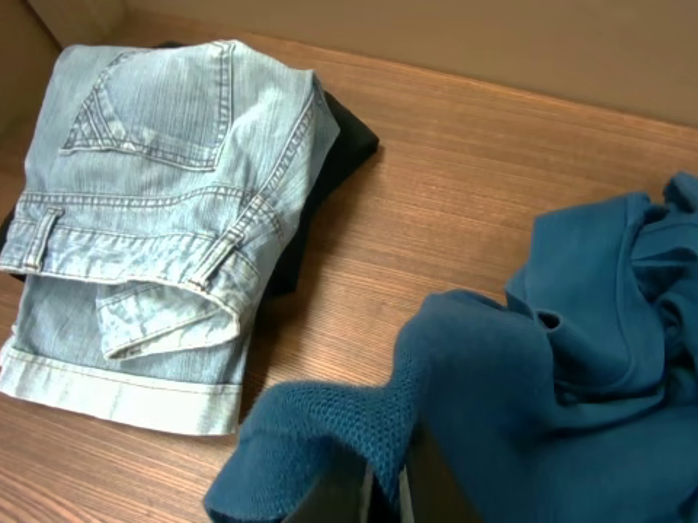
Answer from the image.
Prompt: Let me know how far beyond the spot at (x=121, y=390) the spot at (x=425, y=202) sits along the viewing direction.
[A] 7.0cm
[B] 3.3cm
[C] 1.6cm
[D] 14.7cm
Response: [A] 7.0cm

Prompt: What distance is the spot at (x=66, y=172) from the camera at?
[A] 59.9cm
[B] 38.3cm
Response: [B] 38.3cm

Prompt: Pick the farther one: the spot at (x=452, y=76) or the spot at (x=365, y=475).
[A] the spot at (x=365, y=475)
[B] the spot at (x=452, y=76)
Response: [B] the spot at (x=452, y=76)

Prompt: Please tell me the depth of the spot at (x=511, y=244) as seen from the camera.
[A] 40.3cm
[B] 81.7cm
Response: [A] 40.3cm

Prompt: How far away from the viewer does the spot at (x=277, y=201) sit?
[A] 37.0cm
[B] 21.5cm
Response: [A] 37.0cm

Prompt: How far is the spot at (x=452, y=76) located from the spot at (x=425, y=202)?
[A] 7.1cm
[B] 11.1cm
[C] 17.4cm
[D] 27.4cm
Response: [C] 17.4cm

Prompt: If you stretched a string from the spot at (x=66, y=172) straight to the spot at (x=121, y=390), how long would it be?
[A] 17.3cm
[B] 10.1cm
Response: [A] 17.3cm

